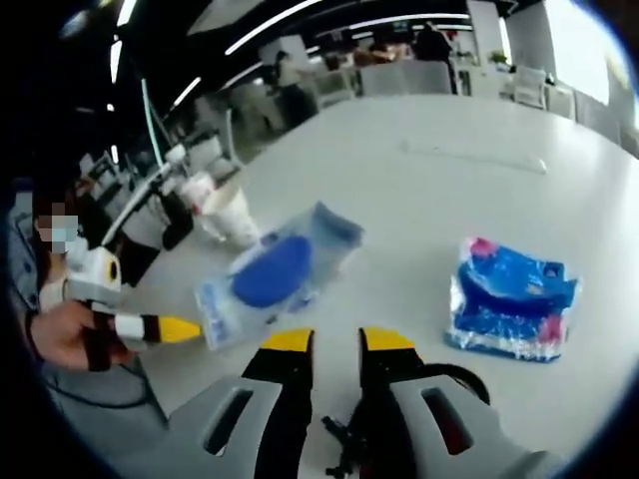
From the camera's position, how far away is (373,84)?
83.8cm

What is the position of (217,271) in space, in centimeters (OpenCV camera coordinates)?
(-16.6, 5.6, 28.1)

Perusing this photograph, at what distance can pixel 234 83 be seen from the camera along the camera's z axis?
3016 mm

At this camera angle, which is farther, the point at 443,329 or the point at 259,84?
the point at 259,84

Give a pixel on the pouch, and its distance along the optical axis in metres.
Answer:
(275, 271), 0.233 metres

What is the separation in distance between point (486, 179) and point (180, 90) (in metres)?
5.088

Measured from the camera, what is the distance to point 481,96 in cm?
176.4

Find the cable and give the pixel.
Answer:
[344,436]

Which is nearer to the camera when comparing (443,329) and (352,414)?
(352,414)

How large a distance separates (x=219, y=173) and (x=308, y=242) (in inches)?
59.47

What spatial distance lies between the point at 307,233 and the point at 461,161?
0.281 m

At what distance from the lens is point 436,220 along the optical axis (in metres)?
0.226

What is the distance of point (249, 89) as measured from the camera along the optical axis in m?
3.097

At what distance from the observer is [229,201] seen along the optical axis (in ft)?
0.908

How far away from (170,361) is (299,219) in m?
0.279

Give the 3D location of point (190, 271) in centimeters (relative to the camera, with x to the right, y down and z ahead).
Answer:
(-23.6, 6.4, 30.3)

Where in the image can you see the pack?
[511, 298]

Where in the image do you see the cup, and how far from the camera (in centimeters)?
[227, 211], 23.8 centimeters

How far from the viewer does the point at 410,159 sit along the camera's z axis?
336 mm

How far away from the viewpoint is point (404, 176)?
0.305m
